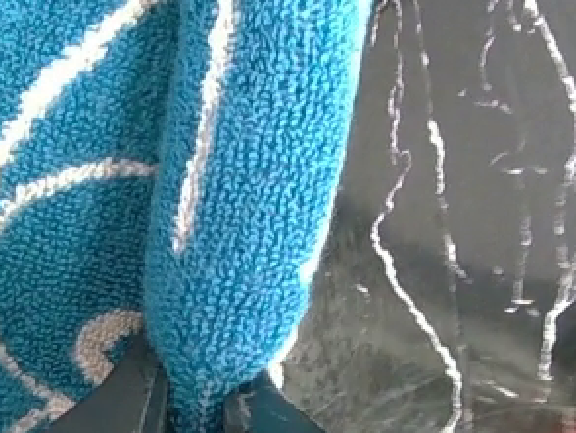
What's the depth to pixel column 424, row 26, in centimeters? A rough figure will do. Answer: 20 centimeters
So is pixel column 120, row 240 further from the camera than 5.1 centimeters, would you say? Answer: Yes
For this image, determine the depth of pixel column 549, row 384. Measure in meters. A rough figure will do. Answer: 0.25 meters
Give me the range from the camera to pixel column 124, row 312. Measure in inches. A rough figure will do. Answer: 5 inches
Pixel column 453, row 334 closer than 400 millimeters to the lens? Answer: Yes
